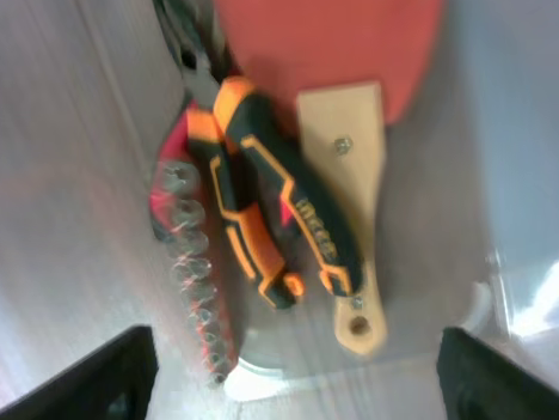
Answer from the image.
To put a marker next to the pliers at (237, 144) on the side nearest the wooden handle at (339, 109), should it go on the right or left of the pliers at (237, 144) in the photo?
Right
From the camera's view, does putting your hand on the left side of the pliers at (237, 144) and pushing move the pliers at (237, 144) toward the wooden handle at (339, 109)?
Yes
